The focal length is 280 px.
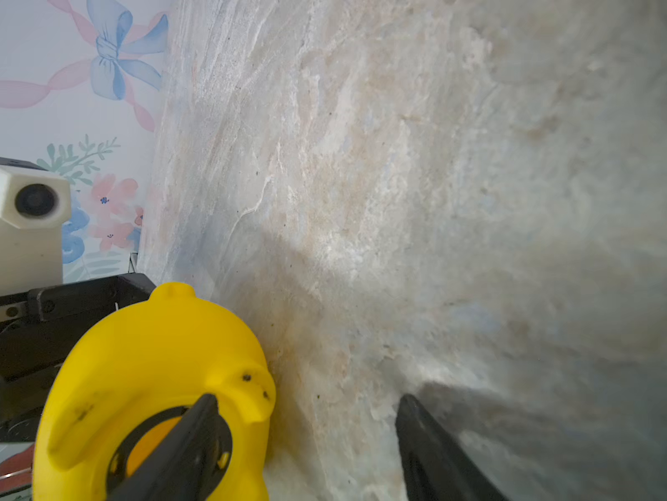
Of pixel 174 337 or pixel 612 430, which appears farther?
pixel 174 337

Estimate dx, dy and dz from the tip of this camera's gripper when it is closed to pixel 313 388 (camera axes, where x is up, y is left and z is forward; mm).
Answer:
(-12, 3, 42)

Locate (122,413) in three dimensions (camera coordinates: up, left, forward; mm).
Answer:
(-56, 78, 97)

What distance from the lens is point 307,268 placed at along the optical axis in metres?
0.146

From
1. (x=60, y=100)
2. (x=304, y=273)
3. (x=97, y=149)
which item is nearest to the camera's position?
(x=304, y=273)

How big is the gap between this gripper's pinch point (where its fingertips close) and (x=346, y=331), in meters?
0.037

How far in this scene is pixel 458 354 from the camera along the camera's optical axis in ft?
0.305

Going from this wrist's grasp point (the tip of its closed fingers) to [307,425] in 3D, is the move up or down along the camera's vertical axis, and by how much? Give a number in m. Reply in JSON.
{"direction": "down", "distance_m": 0.030}

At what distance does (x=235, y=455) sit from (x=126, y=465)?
0.131 feet

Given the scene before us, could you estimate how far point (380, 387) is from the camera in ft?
0.365

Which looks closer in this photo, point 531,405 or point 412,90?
point 531,405

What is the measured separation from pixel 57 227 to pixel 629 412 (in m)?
0.281

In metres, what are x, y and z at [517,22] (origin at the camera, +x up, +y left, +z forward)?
(0.062, -0.054, 0.087)

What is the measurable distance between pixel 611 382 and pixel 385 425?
0.068m

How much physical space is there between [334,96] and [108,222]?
1.853ft

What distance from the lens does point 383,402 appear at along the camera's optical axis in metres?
0.110

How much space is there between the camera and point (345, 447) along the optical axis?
0.121m

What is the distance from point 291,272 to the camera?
6.11 inches

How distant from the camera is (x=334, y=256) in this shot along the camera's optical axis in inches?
5.24

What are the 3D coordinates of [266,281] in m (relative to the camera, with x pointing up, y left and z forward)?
(-0.018, 0.043, 0.173)

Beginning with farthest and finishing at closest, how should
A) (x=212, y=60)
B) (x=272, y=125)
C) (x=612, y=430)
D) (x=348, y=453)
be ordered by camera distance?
(x=212, y=60) > (x=272, y=125) > (x=348, y=453) > (x=612, y=430)

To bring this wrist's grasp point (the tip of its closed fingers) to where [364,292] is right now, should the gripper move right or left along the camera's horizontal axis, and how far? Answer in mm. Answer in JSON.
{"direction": "right", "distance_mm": 20}

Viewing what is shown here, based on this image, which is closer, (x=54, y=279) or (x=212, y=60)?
(x=54, y=279)

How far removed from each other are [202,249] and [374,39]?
21.0 centimetres

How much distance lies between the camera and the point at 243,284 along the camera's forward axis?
0.193 meters

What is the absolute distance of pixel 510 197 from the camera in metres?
0.086

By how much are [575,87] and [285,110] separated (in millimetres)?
136
